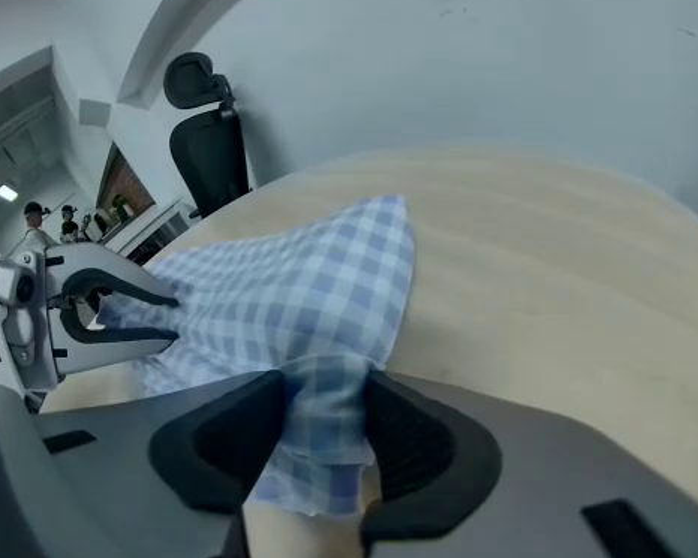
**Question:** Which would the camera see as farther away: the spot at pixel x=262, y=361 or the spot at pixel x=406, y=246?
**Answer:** spot at pixel x=406, y=246

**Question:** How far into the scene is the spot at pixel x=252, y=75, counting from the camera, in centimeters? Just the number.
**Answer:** 59.0

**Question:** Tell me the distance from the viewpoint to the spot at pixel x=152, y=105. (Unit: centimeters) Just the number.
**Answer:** 80.9

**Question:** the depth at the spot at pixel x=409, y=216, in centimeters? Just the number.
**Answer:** 21.3

